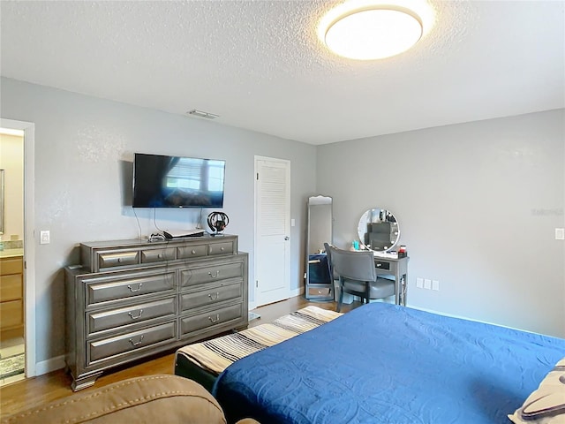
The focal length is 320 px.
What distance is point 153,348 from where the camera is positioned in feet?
9.28

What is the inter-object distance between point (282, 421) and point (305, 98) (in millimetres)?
2549

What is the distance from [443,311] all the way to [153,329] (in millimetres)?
3337

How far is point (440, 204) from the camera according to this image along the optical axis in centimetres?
403

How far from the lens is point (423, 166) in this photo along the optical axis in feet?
13.6

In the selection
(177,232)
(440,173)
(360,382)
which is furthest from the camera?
(440,173)

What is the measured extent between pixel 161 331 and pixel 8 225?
2.42 m

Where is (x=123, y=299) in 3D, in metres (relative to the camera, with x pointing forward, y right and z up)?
(2.66, -1.32, -0.72)

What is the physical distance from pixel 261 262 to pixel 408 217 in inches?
82.1

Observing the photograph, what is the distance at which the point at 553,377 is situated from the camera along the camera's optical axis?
1.20 meters

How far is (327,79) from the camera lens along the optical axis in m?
2.52

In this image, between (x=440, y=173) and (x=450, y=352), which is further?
(x=440, y=173)

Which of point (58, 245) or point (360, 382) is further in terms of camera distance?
point (58, 245)

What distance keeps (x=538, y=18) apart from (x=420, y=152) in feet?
8.28

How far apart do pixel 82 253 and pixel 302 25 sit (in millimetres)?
2575

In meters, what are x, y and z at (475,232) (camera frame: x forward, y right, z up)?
(3.77, 2.26, -0.24)

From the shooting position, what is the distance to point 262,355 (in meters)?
1.66

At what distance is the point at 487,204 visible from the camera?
12.1 feet

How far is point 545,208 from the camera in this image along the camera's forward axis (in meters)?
3.34

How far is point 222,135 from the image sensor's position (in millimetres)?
3979

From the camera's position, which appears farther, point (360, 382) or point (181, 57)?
point (181, 57)

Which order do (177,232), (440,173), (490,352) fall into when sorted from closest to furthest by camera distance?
(490,352) → (177,232) → (440,173)

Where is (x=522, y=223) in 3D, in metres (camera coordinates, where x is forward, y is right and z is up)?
(3.47, 2.58, -0.13)
